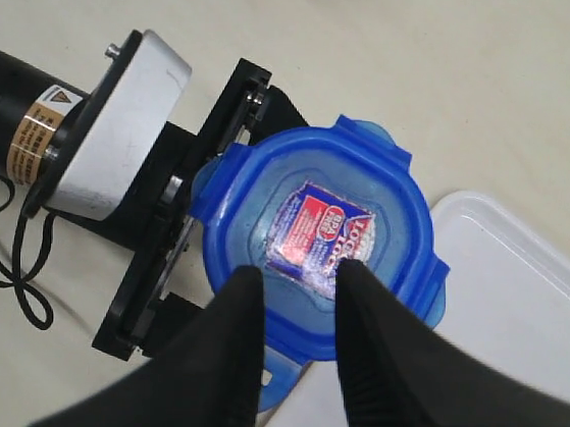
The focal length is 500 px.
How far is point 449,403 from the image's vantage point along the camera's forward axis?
2.41 inches

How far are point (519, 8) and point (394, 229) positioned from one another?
320 millimetres

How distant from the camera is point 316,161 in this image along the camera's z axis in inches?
7.52

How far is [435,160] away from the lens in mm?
384

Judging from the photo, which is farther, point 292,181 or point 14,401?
point 14,401

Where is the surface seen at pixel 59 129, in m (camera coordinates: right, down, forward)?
(-0.087, -0.032, 0.193)

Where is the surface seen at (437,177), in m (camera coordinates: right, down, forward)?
(0.116, -0.027, 0.382)

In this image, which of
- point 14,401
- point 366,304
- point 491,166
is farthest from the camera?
point 491,166

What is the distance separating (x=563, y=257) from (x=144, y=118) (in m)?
0.326

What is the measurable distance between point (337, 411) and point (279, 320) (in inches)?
7.91

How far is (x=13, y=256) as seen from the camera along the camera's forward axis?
1.124ft

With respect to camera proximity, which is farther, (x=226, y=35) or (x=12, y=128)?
(x=226, y=35)

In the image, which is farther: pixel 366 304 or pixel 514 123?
pixel 514 123

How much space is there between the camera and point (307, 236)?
184 millimetres

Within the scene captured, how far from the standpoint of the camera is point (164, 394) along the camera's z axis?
6.5cm

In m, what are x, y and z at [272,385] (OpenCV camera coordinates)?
(-0.004, 0.061, 0.185)

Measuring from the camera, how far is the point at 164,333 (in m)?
0.202

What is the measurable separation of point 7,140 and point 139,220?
0.191ft

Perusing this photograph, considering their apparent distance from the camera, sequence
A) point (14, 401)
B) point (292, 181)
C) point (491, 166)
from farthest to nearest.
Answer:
point (491, 166) → point (14, 401) → point (292, 181)

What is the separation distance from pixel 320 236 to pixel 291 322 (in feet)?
0.105

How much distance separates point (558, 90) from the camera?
403mm

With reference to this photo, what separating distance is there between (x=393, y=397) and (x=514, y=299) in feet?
1.139

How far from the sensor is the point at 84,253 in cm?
35.0
